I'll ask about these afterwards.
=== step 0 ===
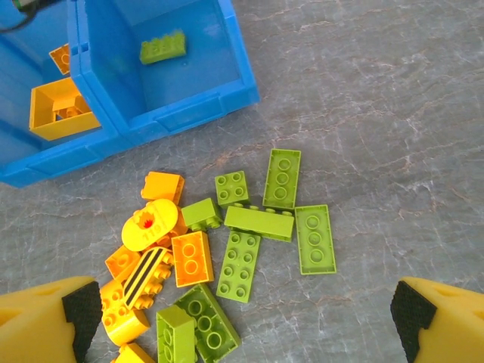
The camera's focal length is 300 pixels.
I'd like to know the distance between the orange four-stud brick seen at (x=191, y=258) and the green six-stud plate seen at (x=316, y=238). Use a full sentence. The orange four-stud brick seen at (x=191, y=258) and the green six-stud plate seen at (x=316, y=238) sit about 0.122 m from each other.
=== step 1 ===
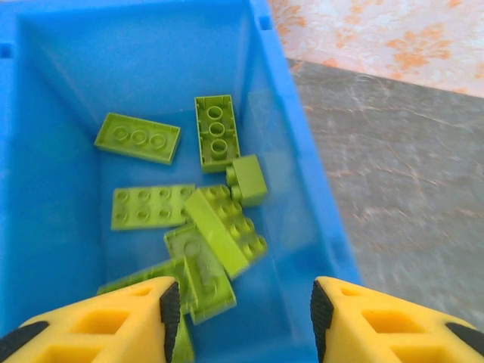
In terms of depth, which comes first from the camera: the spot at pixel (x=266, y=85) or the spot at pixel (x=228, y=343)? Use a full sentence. In the comparison between the spot at pixel (x=266, y=85) and the spot at pixel (x=228, y=343), the closer to the camera is the spot at pixel (x=266, y=85).
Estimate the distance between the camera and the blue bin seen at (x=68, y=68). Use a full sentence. The estimated depth of the blue bin seen at (x=68, y=68) from the camera is 0.198 m.
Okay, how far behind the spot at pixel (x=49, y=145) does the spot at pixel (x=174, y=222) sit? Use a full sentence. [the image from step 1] How much farther the spot at pixel (x=174, y=222) is than the spot at pixel (x=49, y=145) from the camera: 0.049 m.
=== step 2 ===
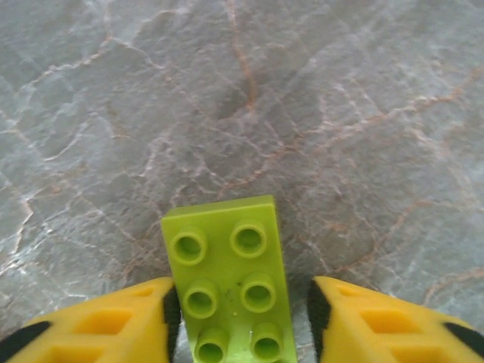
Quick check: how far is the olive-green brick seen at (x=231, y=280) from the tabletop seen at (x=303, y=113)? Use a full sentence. A straight line from the olive-green brick seen at (x=231, y=280) to the tabletop seen at (x=303, y=113) would be 0.050 m long.
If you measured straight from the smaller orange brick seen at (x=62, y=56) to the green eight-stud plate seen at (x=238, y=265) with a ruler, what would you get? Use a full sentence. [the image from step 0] The real-world distance between the smaller orange brick seen at (x=62, y=56) and the green eight-stud plate seen at (x=238, y=265) is approximately 0.371 m.
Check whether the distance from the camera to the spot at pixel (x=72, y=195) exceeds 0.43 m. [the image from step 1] no
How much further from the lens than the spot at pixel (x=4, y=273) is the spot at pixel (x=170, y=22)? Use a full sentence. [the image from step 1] The distance from the camera to the spot at pixel (x=170, y=22) minus the distance to the spot at pixel (x=4, y=273) comes out to 0.068 m.
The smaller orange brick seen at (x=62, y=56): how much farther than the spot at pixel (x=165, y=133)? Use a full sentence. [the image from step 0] Compared with the spot at pixel (x=165, y=133), the smaller orange brick seen at (x=62, y=56) is farther from the lens by 0.070 m.
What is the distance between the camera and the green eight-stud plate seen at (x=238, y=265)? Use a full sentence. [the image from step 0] The distance between the lens and the green eight-stud plate seen at (x=238, y=265) is 0.286 m.
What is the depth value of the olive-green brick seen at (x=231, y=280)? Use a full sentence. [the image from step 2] The camera sees the olive-green brick seen at (x=231, y=280) at a depth of 0.080 m.
